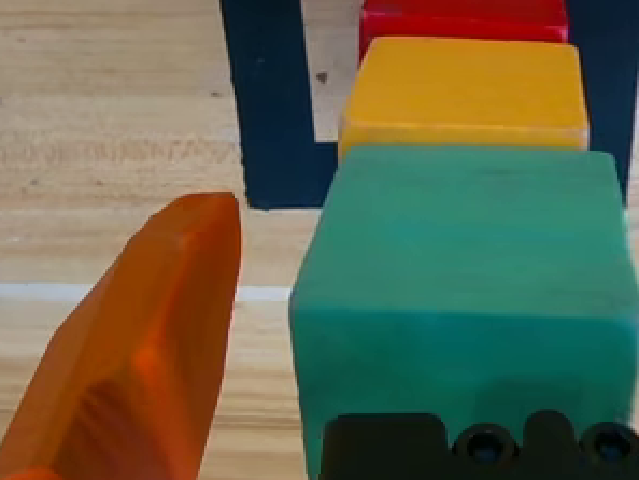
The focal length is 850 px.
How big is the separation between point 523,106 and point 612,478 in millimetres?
76

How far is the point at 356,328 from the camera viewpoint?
0.356ft

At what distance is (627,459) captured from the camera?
0.254 feet

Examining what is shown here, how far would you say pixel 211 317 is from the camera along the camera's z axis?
0.129 meters

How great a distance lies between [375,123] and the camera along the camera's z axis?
13.6 cm

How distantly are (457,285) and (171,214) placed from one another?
0.157ft

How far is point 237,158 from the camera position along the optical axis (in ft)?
0.752

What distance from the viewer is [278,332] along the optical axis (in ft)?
0.852

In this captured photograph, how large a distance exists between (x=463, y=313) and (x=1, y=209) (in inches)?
7.21

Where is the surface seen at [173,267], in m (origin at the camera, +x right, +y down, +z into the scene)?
(-0.019, 0.004, 0.118)

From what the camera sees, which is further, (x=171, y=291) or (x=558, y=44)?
(x=558, y=44)

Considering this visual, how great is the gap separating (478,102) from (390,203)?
0.029 meters

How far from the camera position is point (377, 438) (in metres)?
0.082

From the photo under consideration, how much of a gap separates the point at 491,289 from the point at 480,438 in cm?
2.8

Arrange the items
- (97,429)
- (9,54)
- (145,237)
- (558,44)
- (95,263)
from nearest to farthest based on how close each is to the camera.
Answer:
(97,429), (145,237), (558,44), (9,54), (95,263)

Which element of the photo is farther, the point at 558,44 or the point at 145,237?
the point at 558,44

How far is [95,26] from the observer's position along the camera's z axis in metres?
0.216

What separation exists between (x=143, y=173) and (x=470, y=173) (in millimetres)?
131

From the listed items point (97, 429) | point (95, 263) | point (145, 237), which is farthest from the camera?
point (95, 263)

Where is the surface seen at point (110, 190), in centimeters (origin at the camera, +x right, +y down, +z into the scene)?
(-5.7, -1.4, 24.2)

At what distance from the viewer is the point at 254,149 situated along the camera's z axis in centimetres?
22.7

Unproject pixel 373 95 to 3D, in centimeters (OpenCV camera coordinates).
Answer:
(0.9, -2.4, 14.2)
